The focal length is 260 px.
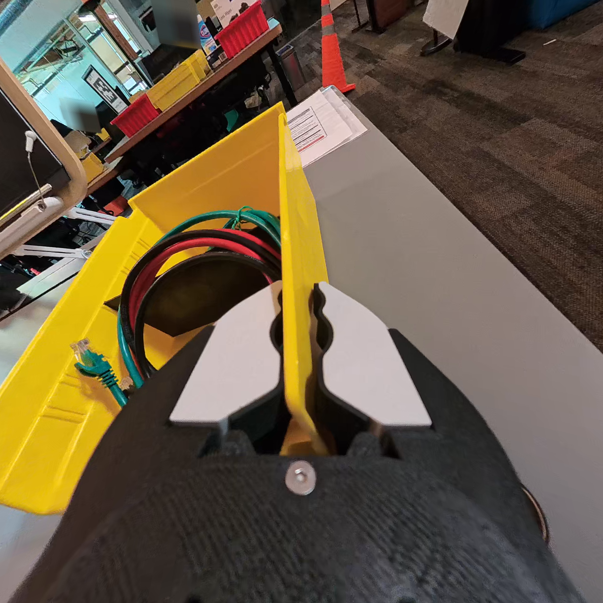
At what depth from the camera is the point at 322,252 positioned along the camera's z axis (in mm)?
231

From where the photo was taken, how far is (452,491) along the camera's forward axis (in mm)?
50

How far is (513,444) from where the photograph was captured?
4.73 inches

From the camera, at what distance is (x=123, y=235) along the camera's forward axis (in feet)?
0.90

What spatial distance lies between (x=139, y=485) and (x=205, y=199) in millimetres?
312

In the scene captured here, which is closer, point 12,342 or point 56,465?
point 56,465

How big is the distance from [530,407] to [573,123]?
5.313 ft

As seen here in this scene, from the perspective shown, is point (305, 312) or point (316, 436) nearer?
point (316, 436)

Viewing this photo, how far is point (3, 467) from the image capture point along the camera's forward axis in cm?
15.5

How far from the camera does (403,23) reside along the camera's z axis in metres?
2.87

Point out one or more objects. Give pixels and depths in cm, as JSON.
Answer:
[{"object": "grey table", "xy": [411, 274], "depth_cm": 19.5}, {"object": "orange cone", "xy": [333, 48], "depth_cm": 223.8}, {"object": "dark flat switch", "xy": [201, 297], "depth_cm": 22.7}, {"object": "green plug", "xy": [89, 361], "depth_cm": 18.9}, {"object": "yellow bin", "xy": [214, 191], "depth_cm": 30.1}]

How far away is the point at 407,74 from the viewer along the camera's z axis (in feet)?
6.86

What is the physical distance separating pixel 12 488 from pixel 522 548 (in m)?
0.24

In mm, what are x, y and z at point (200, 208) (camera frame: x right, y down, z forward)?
(-125, -114, 315)

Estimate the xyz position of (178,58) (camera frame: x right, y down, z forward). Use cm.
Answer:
(-101.3, -198.4, 209.2)

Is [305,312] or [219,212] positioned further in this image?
[219,212]

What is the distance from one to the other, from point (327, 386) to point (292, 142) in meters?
0.23

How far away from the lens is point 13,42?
4611mm
